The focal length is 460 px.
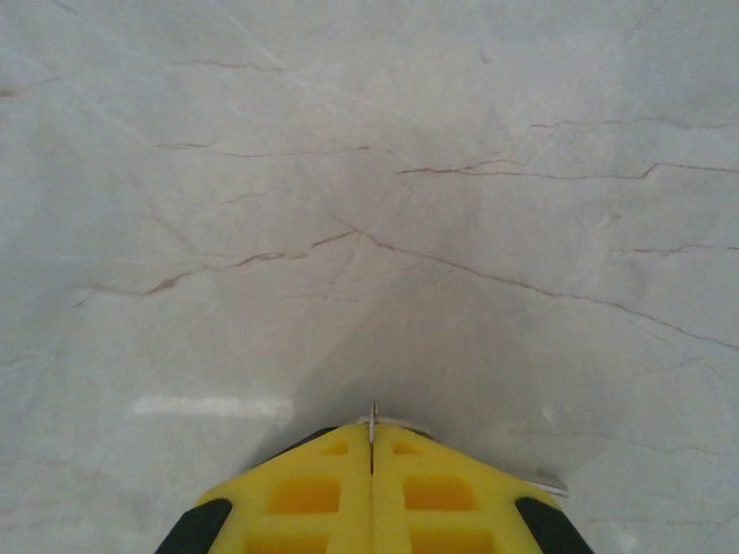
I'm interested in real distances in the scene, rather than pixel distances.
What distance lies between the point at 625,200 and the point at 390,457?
68 mm

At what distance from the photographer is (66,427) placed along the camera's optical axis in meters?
0.12

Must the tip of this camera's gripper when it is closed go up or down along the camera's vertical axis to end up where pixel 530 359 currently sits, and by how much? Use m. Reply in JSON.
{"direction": "up", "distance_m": 0.017}

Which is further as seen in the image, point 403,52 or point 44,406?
point 44,406

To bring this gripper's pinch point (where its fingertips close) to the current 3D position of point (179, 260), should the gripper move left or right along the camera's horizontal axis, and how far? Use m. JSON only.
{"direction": "left", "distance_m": 0.043}

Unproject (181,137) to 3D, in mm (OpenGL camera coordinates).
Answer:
(-39, 30, -97)

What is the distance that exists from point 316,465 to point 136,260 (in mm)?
64

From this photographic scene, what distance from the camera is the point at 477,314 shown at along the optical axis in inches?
3.89

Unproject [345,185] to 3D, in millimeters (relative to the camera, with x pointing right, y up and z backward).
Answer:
(-4, 20, -96)

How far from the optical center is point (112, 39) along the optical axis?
3.70 inches

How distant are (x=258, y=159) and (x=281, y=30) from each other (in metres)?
0.03

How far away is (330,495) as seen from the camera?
0.07 m

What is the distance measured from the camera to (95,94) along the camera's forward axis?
0.10 metres

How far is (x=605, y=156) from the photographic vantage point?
0.09m

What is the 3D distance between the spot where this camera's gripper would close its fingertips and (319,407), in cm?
1.9

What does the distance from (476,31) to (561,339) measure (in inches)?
2.58

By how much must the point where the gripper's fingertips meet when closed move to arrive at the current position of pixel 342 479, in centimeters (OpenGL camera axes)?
(-0.5, 0.4, 2.3)

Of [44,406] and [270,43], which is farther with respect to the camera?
[44,406]

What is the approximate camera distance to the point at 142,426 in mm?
113

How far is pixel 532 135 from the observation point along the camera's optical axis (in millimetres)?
90

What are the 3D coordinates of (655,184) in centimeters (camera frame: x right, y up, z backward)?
(5.8, 1.9, -9.0)

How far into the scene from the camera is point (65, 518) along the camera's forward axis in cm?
12.1

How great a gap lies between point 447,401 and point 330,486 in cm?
4.1

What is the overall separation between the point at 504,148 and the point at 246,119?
0.05 m
